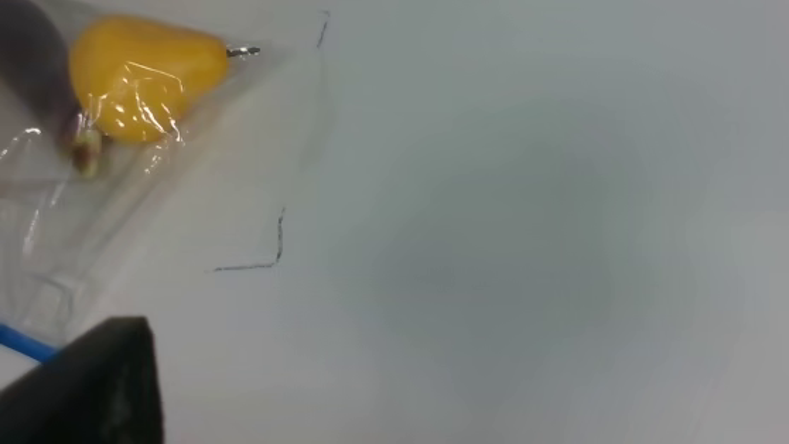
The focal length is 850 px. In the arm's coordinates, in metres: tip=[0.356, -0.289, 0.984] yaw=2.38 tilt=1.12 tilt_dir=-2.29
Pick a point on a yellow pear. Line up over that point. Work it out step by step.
Yellow pear: pixel (143, 75)
Spot straight below the gripper: below the image
Error right in the image ~ -0.200 m
Error up in the image ~ 0.310 m
Image right, in the arm's axes = (cos(yaw), sin(yaw)) = (cos(2.38), sin(2.38)) = (-0.724, 0.690)
Image up, in the arm's axes = (-sin(yaw), cos(yaw)) = (-0.690, -0.724)
Move = error right * image right + error up * image up = -0.200 * (-0.724, 0.690) + 0.310 * (-0.690, -0.724) = (-0.069, -0.362) m
Target = tip + move = (0.356, -0.289) + (-0.069, -0.362) = (0.287, -0.651) m
Length of the move = sqrt((-0.069)**2 + (-0.362)**2) = 0.369 m
Lined up before moving (within 0.02 m)? 0.369 >= 0.02, so no
